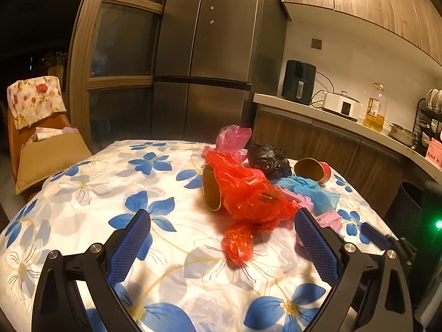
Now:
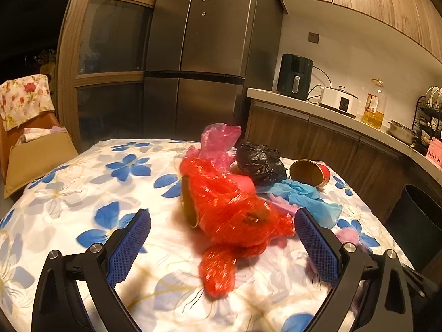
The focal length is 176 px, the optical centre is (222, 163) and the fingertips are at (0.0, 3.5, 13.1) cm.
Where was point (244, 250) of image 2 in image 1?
[260, 226]
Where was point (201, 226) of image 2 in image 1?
[225, 205]
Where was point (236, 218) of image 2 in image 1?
[254, 197]
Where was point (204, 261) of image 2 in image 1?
[226, 236]
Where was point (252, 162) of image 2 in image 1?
[261, 159]
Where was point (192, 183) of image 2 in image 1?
[217, 171]
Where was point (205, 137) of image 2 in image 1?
[222, 136]
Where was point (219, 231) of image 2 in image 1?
[240, 208]
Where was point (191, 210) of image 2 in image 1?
[213, 195]
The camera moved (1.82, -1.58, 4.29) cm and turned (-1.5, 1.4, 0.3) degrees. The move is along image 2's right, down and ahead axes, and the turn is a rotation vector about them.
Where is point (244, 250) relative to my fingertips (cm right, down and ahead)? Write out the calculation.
Match in image 1: (260, 226)
Lens distortion: too large to triangulate
Depth: about 15.4 cm
Right of the camera: about 2.2 cm
Down from the camera: about 8.5 cm
Offset = (right, down, depth) - fingertips = (2.2, 8.5, 15.4) - (0.0, 3.5, 13.1) = (2.2, 5.0, 2.3) cm
Between the fingers? no
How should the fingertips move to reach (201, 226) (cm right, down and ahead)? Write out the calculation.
Match in image 1: (225, 205)
Lens distortion: too large to triangulate
Depth: about 15.6 cm
Right of the camera: about -2.0 cm
Down from the camera: about 5.9 cm
Offset = (right, down, depth) - fingertips = (-2.0, 5.9, 15.6) - (0.0, 3.5, 13.1) = (-2.0, 2.4, 2.5) cm
Between the fingers? no
